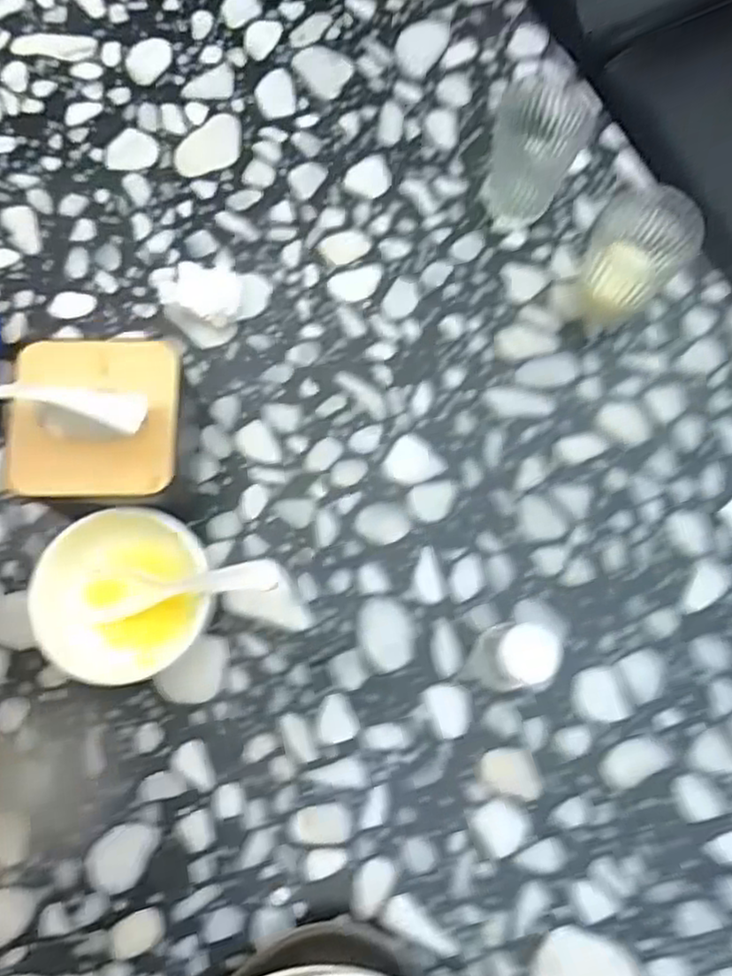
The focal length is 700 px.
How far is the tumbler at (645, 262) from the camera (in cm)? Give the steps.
Endpoints: (693, 201), (580, 314)
True size ≈ 12.1 cm
Apparent size = √((693 − 580)² + (314 − 201)²) = 160 px
Distance = focal length × true size / apparent size = 700 × 12.1 / 160 = 52.9 cm
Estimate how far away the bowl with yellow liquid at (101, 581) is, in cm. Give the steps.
Endpoints: (27, 600), (213, 600)
True size ≈ 13.0 cm
Apparent size = 213 − 27 = 186 px
Distance = focal length × true size / apparent size = 700 × 13.0 / 186 = 48.9 cm
